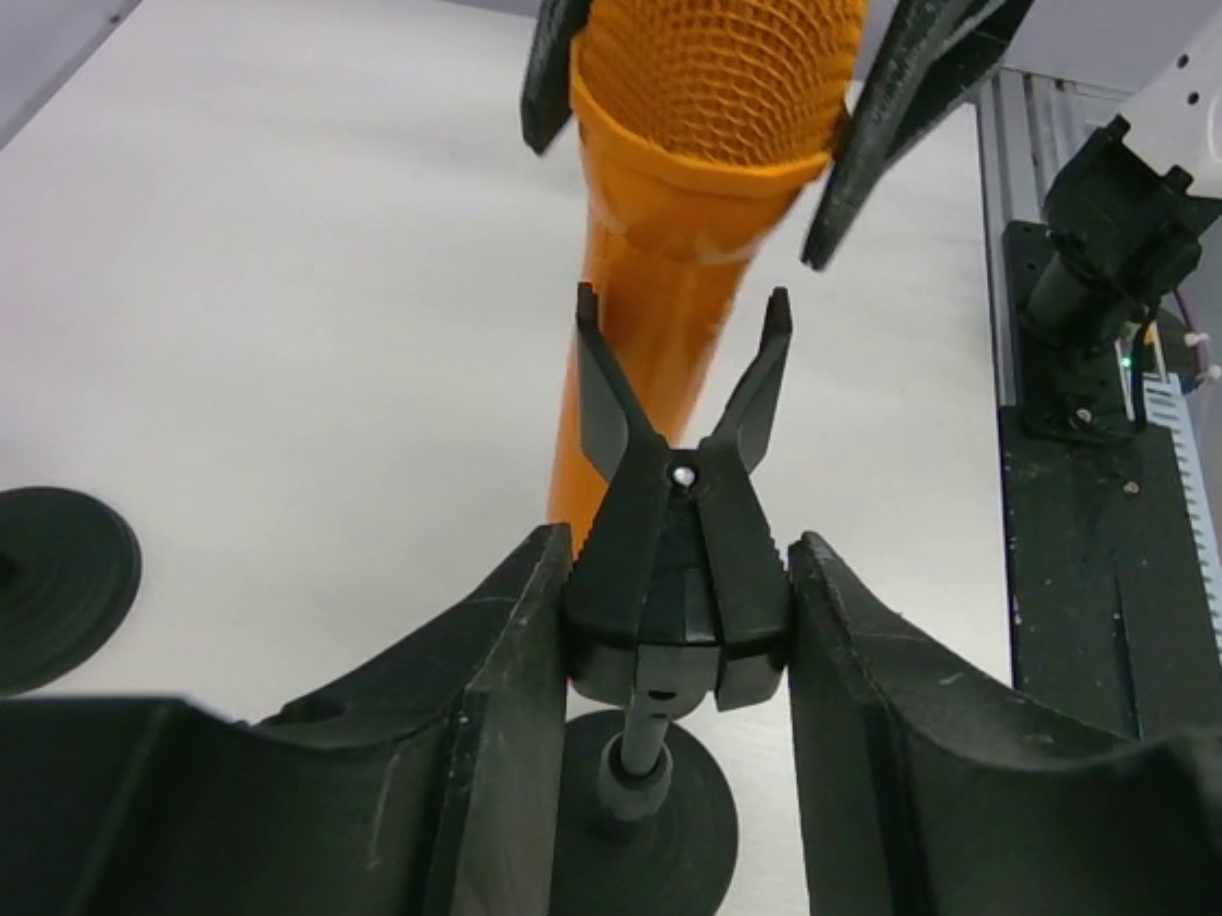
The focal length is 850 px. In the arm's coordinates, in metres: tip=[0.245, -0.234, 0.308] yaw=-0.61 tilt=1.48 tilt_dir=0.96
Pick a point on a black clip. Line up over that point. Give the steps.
Black clip: pixel (680, 554)
Where the gripper would land: (678, 555)
Offset right in the image ≈ 0.000 m
Offset up in the image ≈ -0.009 m
Image right, in the arm's axes = (cos(yaw), sin(yaw)) = (cos(-0.61), sin(-0.61)) = (0.820, -0.573)
Image up, in the arm's axes = (-sin(yaw), cos(yaw)) = (0.573, 0.820)
Move = offset right × image right + offset up × image up = 0.000 × (0.820, -0.573) + (-0.009) × (0.573, 0.820) = (-0.005, -0.007) m
Target = tip + move = (0.245, -0.234) + (-0.005, -0.007) = (0.240, -0.241) m
Length of the move = √((-0.005)² + (-0.007)²) = 0.009 m
Lined up to begin with (within 0.02 m)? 0.009 < 0.02, so yes
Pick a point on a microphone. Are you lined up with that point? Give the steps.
Microphone: pixel (663, 294)
Where the gripper would land: (678, 555)
Offset right in the image ≈ -0.003 m
Offset up in the image ≈ 0.045 m
Image right, in the arm's axes = (cos(yaw), sin(yaw)) = (cos(-0.61), sin(-0.61)) = (0.820, -0.573)
Image up, in the arm's axes = (-sin(yaw), cos(yaw)) = (0.573, 0.820)
Move = offset right × image right + offset up × image up = -0.003 × (0.820, -0.573) + 0.045 × (0.573, 0.820) = (0.023, 0.039) m
Target = tip + move = (0.245, -0.234) + (0.023, 0.039) = (0.268, -0.195) m
Length of the move = √(0.023² + 0.039²) = 0.045 m
Lined up (within 0.02 m)? 0.045 ≥ 0.02, so no
